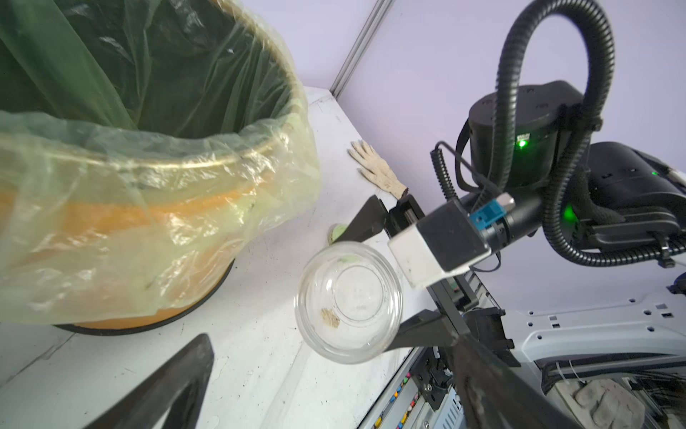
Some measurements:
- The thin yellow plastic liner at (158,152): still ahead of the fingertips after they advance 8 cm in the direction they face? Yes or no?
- no
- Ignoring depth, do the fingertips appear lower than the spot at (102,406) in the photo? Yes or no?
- No.
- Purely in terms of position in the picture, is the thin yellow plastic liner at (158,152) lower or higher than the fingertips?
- In the picture, the thin yellow plastic liner at (158,152) appears higher than the fingertips.
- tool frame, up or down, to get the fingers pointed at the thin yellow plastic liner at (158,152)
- It's up.
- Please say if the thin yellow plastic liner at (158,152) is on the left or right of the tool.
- Confirmed: left.
